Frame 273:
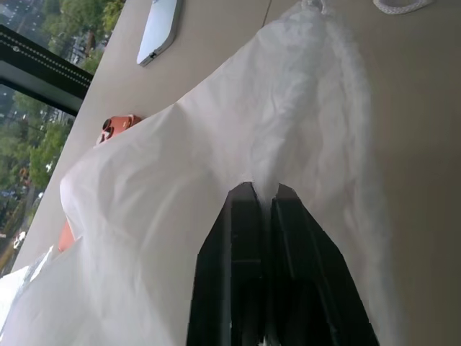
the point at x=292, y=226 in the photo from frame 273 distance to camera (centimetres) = 6.7
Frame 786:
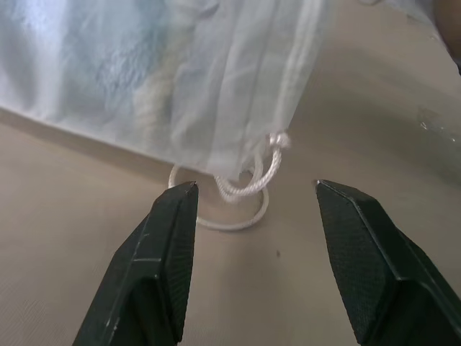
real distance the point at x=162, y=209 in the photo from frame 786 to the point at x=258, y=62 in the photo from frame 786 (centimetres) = 5.8
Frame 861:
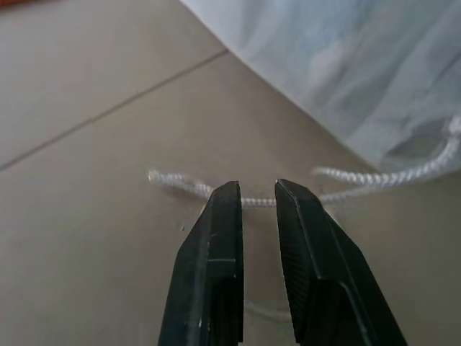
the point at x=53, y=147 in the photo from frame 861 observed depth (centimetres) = 16.2
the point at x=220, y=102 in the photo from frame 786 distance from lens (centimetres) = 10.1
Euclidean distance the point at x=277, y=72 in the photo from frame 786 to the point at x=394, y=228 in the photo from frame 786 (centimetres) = 6.0
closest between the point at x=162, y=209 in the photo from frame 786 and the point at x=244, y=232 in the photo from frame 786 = point at x=162, y=209 in the photo from frame 786
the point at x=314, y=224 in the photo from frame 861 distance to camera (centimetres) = 6.8
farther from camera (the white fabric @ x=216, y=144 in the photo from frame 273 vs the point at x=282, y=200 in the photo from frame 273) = white fabric @ x=216, y=144 in the photo from frame 273
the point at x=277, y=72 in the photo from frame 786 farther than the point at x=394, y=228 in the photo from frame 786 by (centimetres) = 2.8
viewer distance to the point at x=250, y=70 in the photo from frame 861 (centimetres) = 21.5
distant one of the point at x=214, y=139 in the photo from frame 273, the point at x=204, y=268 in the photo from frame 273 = point at x=214, y=139 in the photo from frame 273
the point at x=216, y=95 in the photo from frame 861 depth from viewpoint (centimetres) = 19.8
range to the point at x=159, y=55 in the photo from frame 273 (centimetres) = 38.8
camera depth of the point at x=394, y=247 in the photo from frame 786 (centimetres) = 6.3
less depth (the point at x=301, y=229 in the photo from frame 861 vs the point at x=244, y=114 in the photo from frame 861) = point at x=301, y=229 in the photo from frame 861
